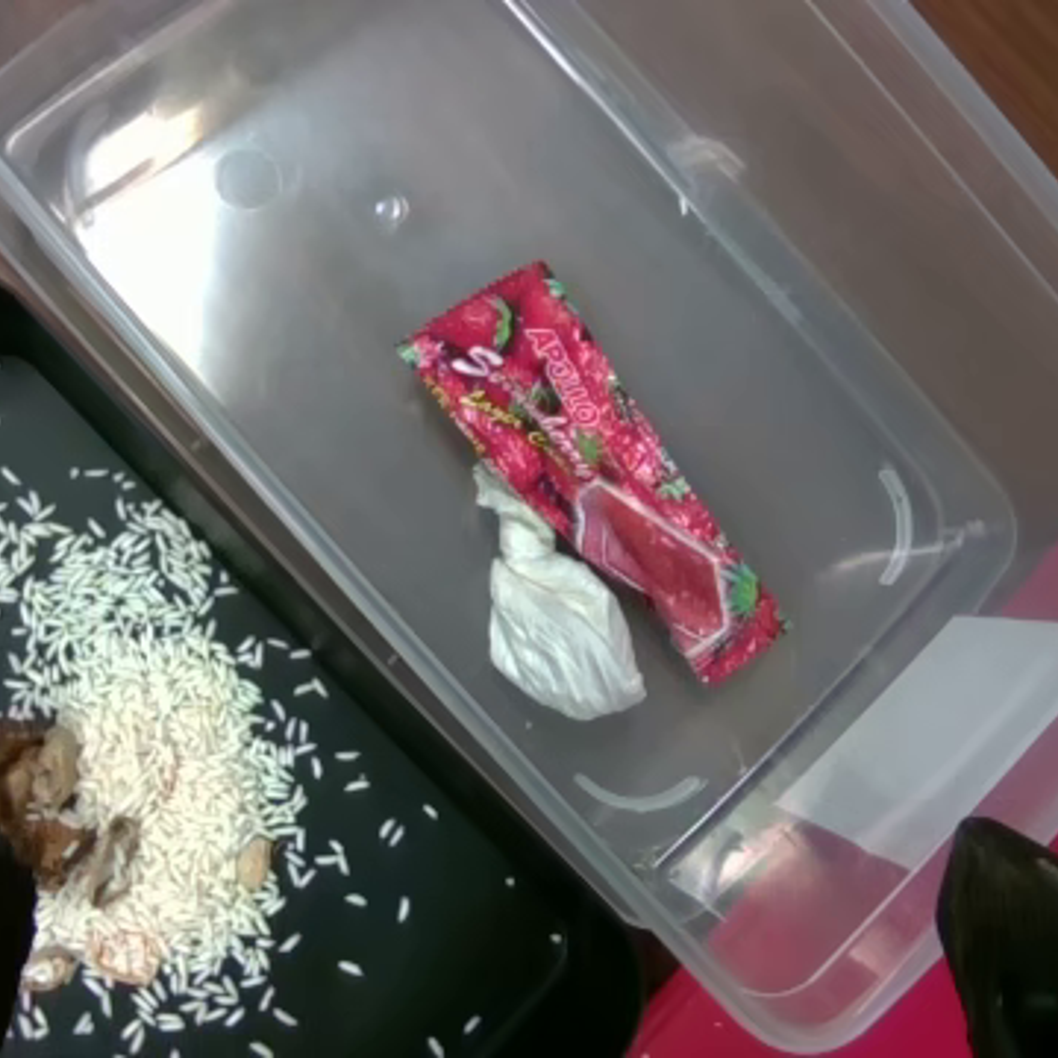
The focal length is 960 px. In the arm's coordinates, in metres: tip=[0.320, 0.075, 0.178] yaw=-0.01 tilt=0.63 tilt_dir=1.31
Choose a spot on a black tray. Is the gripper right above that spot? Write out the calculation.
Black tray: at (506, 953)
Spot straight below the gripper: (369, 741)
Offset right in the picture: about 0.041 m
Offset up in the picture: about -0.062 m
Picture right, in the arm's axes = (cos(yaw), sin(yaw)) = (cos(-0.01), sin(-0.01)) = (1.000, -0.010)
Picture up, in the arm's axes = (-sin(yaw), cos(yaw)) = (0.010, 1.000)
Move = offset right * picture right + offset up * picture up = 0.041 * (1.000, -0.010) + (-0.062) * (0.010, 1.000) = (0.040, -0.062) m
Target = tip + move = (0.320, 0.075) + (0.040, -0.062) = (0.360, 0.013) m
Length of the move = sqrt(0.040^2 + (-0.062)^2) = 0.074 m
Lined up (within 0.02 m)? 0.074 >= 0.02, so no
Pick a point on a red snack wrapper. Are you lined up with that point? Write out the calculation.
Red snack wrapper: at (506, 357)
Spot straight below the gripper: (369, 741)
Offset right in the picture: about 0.036 m
Offset up in the picture: about 0.111 m
Picture right, in the arm's axes = (cos(yaw), sin(yaw)) = (cos(-0.01), sin(-0.01)) = (1.000, -0.010)
Picture up, in the arm's axes = (-sin(yaw), cos(yaw)) = (0.010, 1.000)
Move = offset right * picture right + offset up * picture up = 0.036 * (1.000, -0.010) + 0.111 * (0.010, 1.000) = (0.037, 0.111) m
Target = tip + move = (0.320, 0.075) + (0.037, 0.111) = (0.357, 0.186) m
Length of the move = sqrt(0.037^2 + 0.111^2) = 0.117 m
Lined up (within 0.02 m)? 0.117 >= 0.02, so no
